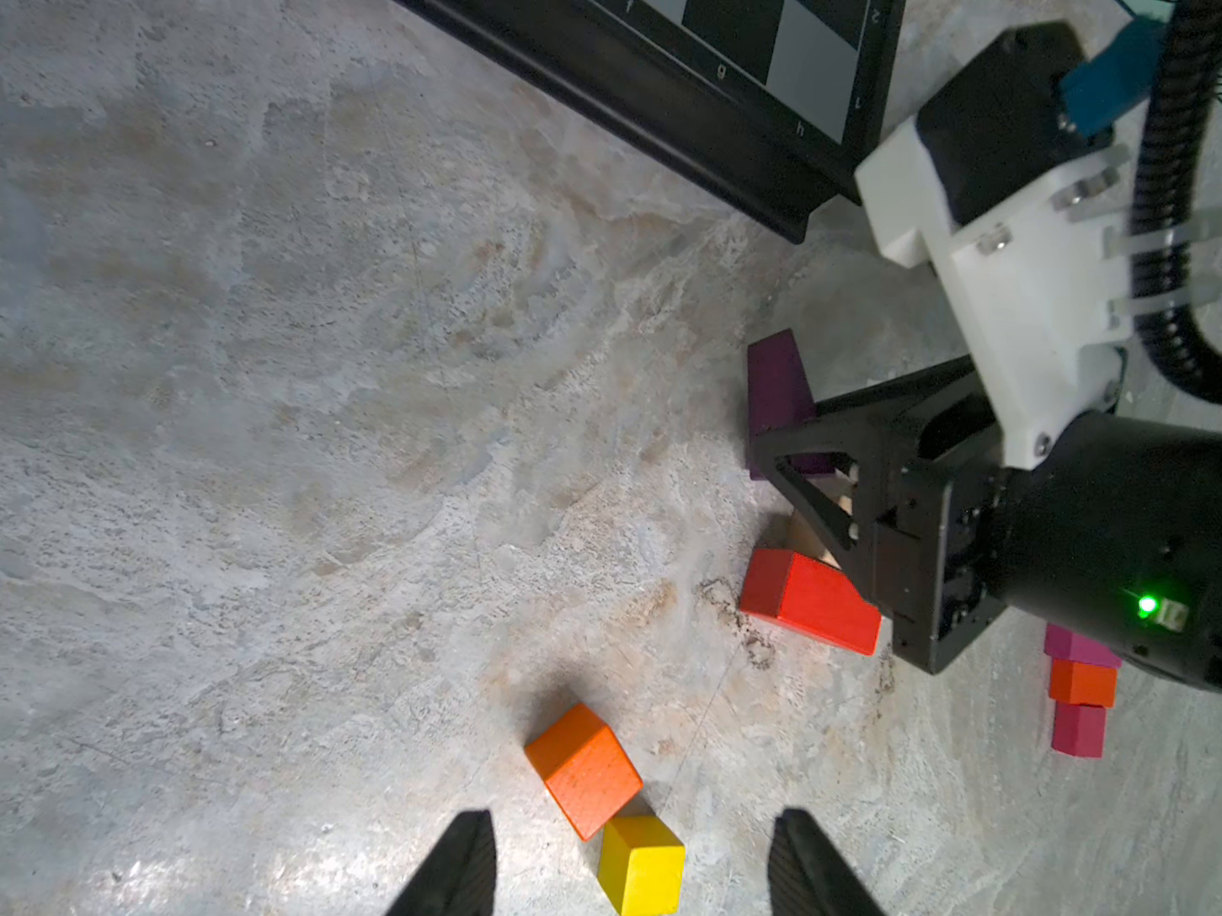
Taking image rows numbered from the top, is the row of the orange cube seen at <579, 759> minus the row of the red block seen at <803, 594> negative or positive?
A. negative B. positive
B.
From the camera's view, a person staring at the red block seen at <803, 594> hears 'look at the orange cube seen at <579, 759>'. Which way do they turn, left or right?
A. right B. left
B.
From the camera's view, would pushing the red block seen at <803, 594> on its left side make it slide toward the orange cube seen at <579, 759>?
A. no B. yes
A.
